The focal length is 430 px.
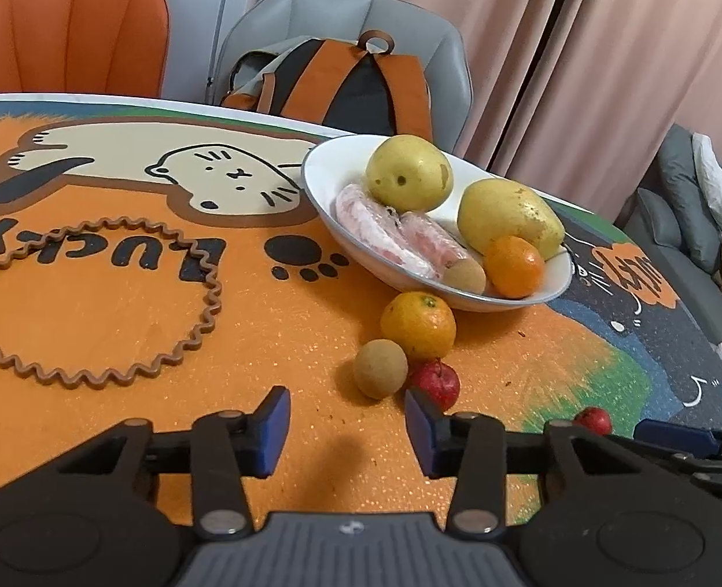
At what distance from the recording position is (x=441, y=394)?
0.653 ft

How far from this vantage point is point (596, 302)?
1.149ft

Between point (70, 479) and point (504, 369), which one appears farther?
point (504, 369)

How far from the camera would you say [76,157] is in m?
0.286

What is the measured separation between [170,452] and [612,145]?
203.4 cm

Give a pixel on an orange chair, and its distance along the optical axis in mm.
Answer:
[65,29], 635 mm

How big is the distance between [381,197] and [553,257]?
0.139m

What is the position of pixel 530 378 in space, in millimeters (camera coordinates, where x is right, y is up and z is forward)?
(106, -53, 250)

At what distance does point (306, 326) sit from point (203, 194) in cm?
13.8

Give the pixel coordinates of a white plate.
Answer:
(319,185)

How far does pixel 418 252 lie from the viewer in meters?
0.272

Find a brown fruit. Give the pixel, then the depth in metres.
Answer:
[380, 369], 0.197 metres

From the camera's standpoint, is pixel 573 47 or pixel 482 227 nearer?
pixel 482 227

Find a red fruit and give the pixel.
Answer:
(435, 383)

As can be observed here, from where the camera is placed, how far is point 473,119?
58.90 inches

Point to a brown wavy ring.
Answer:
(111, 307)

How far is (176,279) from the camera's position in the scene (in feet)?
0.739

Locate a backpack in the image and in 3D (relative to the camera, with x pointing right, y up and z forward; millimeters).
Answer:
(348,75), at (-19, 369, 664)

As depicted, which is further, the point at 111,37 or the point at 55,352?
the point at 111,37

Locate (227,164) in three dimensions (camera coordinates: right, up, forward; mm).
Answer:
(-111, 108, 335)

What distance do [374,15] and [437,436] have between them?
86.8 centimetres

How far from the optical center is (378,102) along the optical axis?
26.22 inches

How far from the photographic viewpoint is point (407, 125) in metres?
0.669
